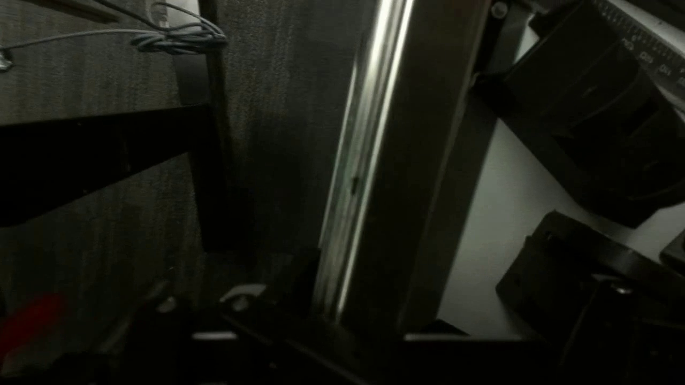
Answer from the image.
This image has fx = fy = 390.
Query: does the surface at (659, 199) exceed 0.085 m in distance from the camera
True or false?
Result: True.
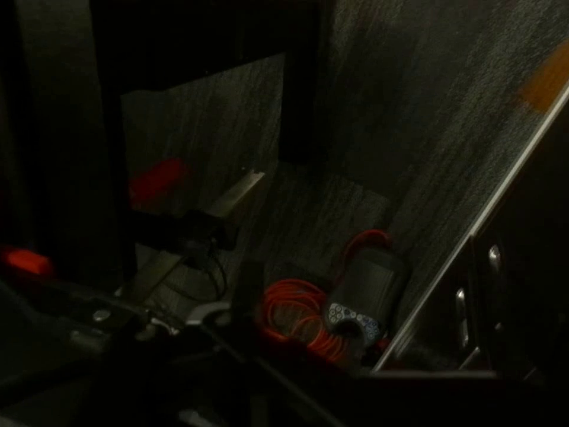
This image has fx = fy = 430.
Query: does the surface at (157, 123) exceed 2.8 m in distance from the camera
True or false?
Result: False.
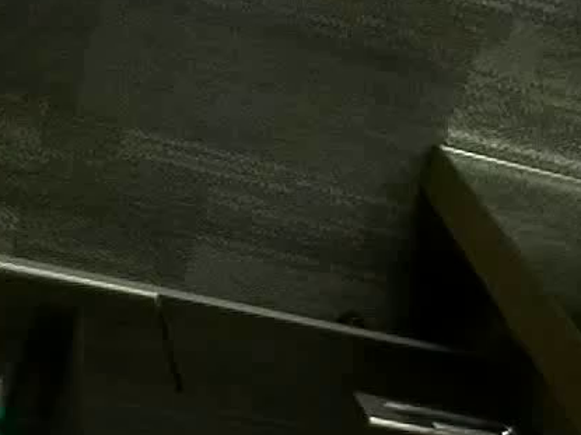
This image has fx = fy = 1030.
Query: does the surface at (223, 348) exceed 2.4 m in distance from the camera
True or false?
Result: False.
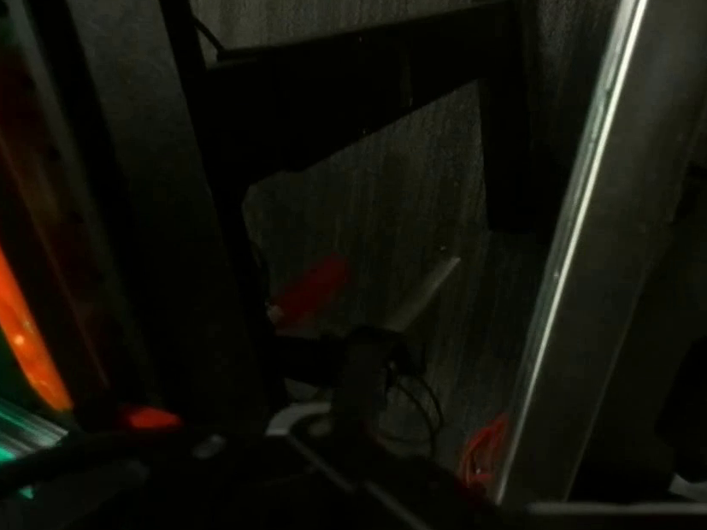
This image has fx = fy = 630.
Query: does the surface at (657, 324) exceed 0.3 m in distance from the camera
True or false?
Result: False.
